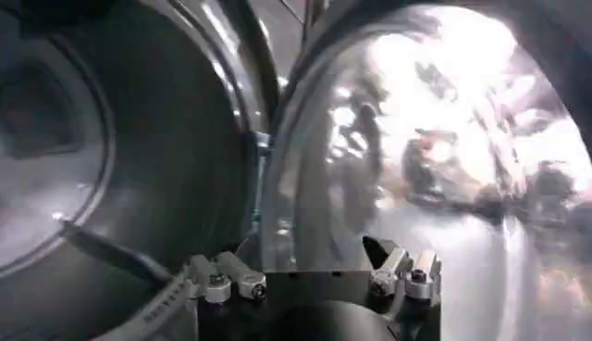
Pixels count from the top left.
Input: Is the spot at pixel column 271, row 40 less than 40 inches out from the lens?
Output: Yes.
